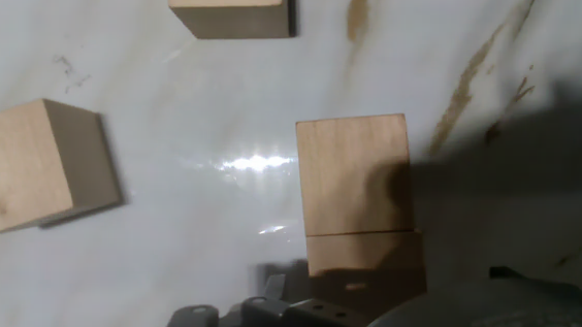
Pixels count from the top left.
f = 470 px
Where along the depth axis is the spot at (530, 178), counting from the camera (cm)? Round it. Write numbers in words.

twenty-four centimetres

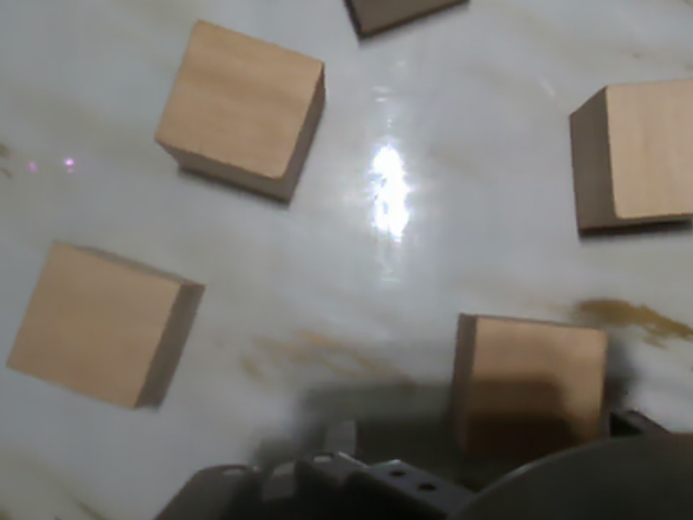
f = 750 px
Where along the depth axis is the spot at (319, 218), counting from the camera (cm)? Round it. Write numbers in words.

thirty-three centimetres

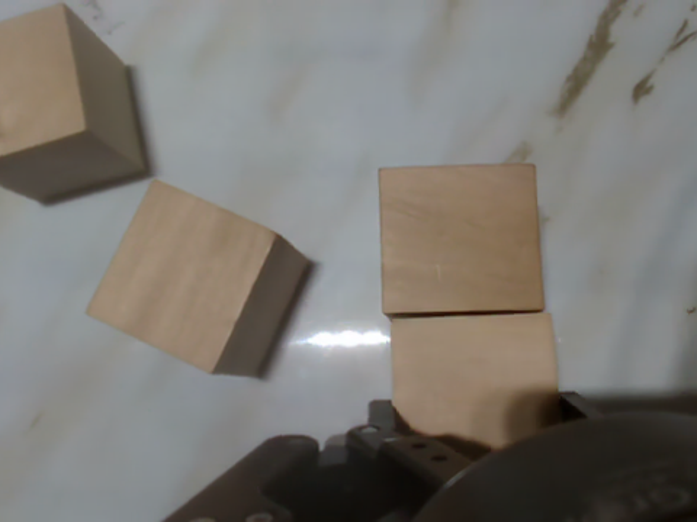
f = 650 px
Where along the depth axis is the spot at (132, 444), counting from the camera (cm)? Round it. Write numbers in words.

twenty-six centimetres

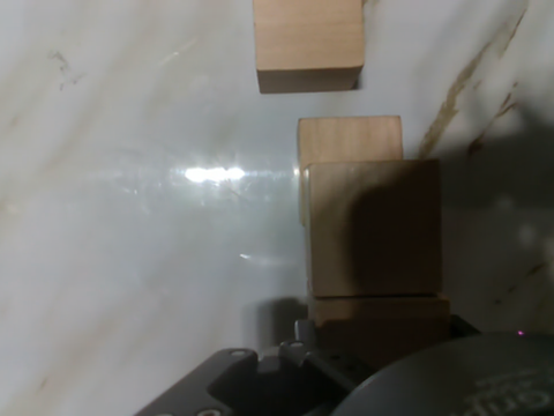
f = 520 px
Where along the depth axis is the spot at (371, 19), counting from the camera (cm)? Round it. Write numbers in words.

twenty-nine centimetres

